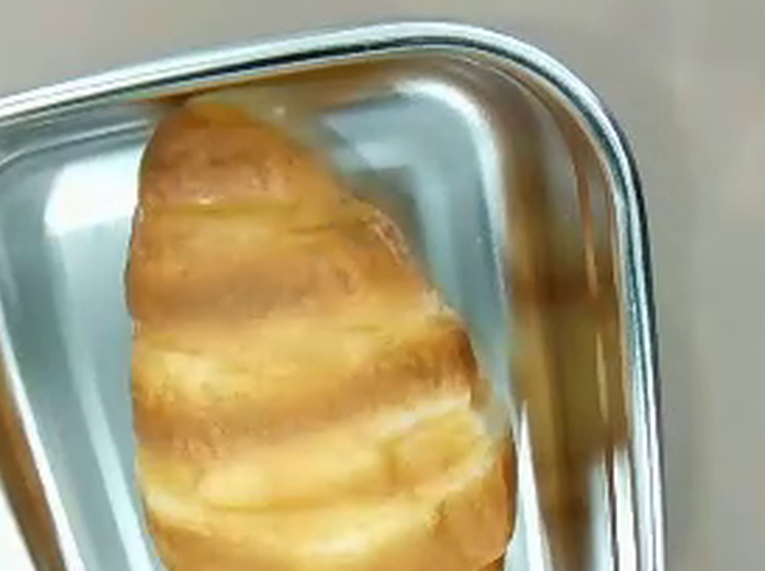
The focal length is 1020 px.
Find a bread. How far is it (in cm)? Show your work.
Position in the image: (312, 426)
Edges: (137, 452), (509, 437)
Span in the image = √((509 − 137)² + (452 − 437)²) = 372 px
Real span ≈ 6.4 cm
Depth = focal length × real span / span in the image = 1020 × 6.4 / 372 = 17.5 cm
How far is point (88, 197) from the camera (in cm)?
18.3
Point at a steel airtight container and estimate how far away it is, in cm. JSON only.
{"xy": [233, 62], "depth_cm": 12.6}
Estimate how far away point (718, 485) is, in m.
0.22
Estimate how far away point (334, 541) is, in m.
0.16
